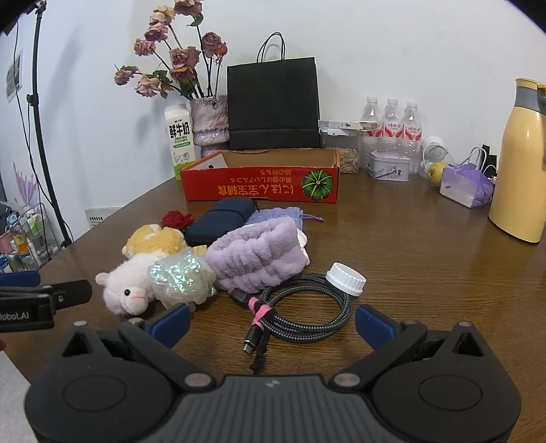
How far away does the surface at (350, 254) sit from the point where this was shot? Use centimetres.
32.5 cm
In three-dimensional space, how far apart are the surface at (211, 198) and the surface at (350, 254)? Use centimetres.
32.9 cm
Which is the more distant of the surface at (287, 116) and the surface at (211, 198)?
the surface at (287, 116)
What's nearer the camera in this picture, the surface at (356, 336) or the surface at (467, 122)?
the surface at (356, 336)
